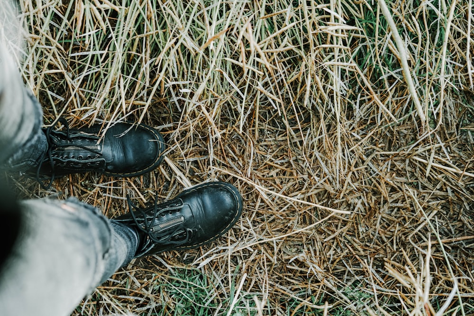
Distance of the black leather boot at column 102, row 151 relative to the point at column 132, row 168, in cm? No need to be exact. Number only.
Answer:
6
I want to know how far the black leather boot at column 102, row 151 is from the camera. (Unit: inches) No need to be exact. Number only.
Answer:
33
